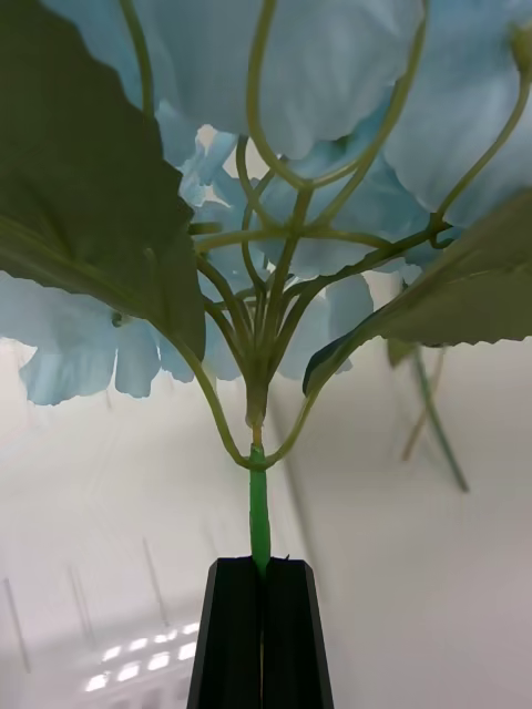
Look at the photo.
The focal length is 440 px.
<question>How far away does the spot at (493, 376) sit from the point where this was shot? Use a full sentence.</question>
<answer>Measured from the camera, the spot at (493, 376) is 398 mm away.</answer>
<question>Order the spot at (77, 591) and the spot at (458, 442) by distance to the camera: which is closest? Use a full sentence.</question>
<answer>Looking at the spot at (77, 591) and the spot at (458, 442), the camera sits closer to the spot at (77, 591).</answer>
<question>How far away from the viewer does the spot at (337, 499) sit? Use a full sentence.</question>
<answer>Along the camera's viewing axis, the spot at (337, 499) is 375 mm out.</answer>
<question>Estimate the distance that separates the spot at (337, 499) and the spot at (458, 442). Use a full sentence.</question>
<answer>The vector from the spot at (337, 499) to the spot at (458, 442) has a length of 122 mm.</answer>
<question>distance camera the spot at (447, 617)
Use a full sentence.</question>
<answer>In camera coordinates, the spot at (447, 617) has a depth of 381 mm.</answer>
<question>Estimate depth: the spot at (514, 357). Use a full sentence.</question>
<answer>The estimated depth of the spot at (514, 357) from the camera is 401 mm.</answer>
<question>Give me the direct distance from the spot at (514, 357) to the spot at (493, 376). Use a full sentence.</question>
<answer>The segment joining the spot at (514, 357) and the spot at (493, 376) has a length of 28 mm.</answer>
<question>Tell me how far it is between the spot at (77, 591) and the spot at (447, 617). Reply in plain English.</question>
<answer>Straight-line distance, the spot at (77, 591) to the spot at (447, 617): 316 mm.</answer>
